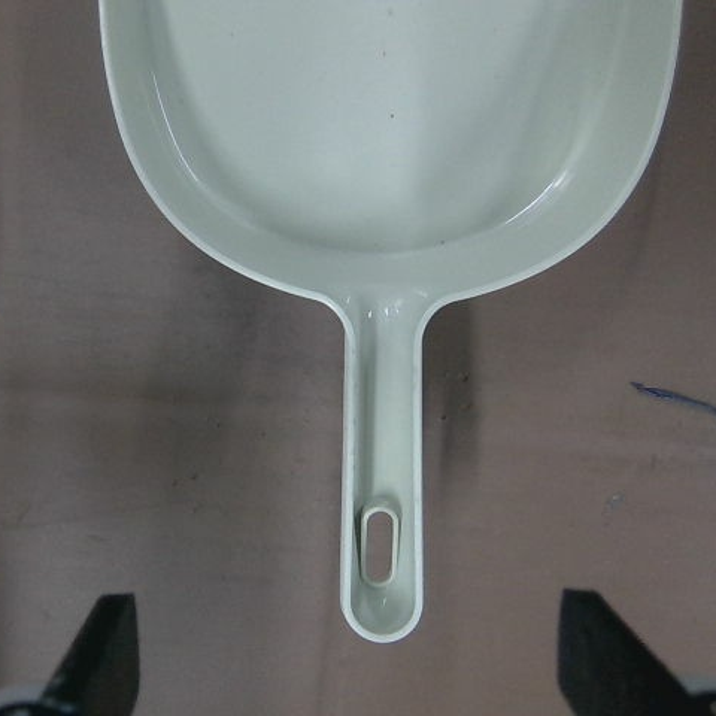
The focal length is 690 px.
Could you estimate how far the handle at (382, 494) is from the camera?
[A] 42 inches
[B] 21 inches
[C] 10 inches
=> [C]
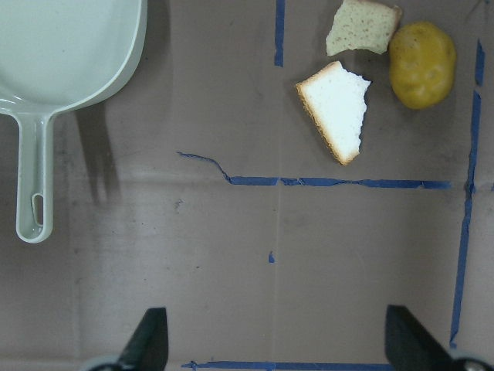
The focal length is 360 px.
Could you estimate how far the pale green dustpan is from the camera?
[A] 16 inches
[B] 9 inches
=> [A]
